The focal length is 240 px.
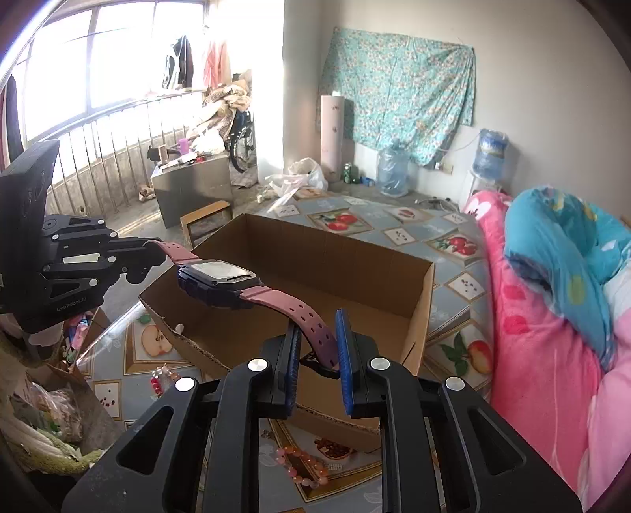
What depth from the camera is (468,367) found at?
0.251 m

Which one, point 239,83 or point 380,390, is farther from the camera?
point 239,83

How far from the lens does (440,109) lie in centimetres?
145.3

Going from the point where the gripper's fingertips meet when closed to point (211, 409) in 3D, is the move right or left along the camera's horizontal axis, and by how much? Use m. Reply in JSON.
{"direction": "left", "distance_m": 0.037}

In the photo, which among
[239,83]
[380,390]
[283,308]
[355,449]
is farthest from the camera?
[239,83]

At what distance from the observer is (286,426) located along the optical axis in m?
0.214

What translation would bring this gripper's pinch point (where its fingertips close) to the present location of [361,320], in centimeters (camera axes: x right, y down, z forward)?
(4.9, 4.2, 17.2)

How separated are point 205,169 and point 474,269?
5.021 ft

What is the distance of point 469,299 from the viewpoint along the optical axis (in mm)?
343

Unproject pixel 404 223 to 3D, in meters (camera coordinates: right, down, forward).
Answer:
(0.187, -0.080, 0.525)

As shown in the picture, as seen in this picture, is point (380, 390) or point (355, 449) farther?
point (355, 449)

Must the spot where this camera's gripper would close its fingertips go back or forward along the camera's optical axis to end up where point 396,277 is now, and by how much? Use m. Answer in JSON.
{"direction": "forward", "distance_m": 0.150}

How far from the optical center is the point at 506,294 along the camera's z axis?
343 millimetres

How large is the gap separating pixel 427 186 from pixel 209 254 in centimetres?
197.3

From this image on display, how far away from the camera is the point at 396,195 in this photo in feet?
6.153

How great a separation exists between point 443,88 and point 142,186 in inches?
112.60

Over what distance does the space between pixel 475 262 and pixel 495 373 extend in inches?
9.39

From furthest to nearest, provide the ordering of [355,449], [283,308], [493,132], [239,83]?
[239,83] → [493,132] → [355,449] → [283,308]

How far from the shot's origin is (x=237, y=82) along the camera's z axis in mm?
1711

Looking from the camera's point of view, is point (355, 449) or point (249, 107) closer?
point (355, 449)

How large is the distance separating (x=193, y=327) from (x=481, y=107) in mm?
2109

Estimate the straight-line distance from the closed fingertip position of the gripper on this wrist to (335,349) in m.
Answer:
0.028

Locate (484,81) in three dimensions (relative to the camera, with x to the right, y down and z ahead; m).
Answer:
(1.225, -1.337, 1.143)

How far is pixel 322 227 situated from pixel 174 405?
1.500ft

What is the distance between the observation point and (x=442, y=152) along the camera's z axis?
163.5 centimetres

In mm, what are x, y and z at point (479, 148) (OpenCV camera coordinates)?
(1142, -803, 1360)

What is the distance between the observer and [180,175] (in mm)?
1273
